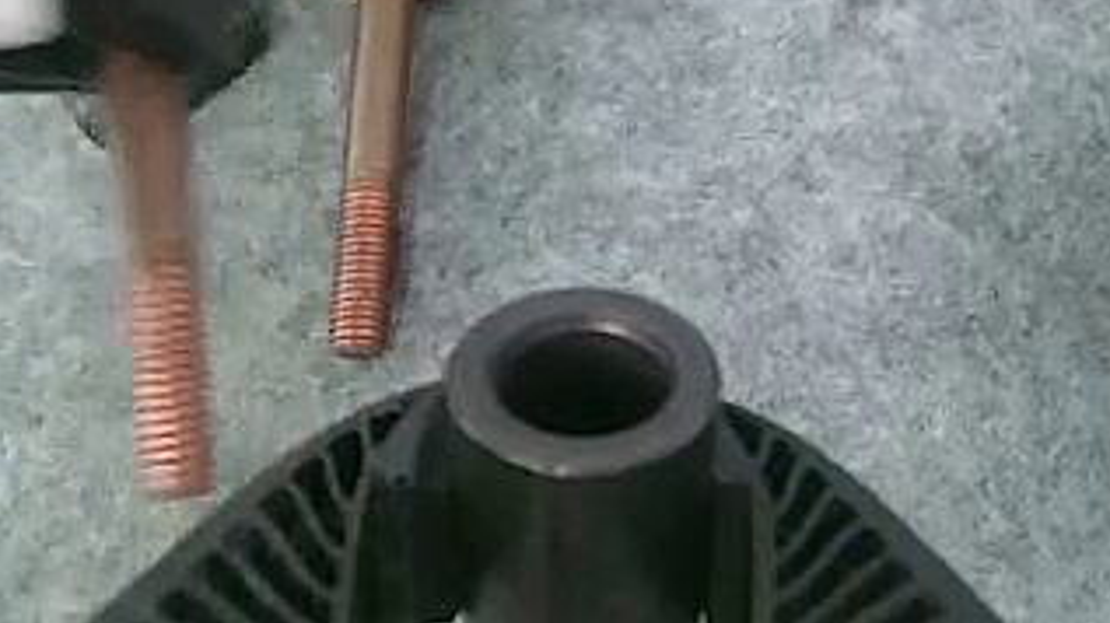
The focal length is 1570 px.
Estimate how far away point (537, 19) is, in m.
0.270
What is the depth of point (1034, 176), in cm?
23.4
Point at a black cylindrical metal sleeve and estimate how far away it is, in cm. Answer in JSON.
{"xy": [579, 390], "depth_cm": 11.4}
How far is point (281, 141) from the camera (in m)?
0.276
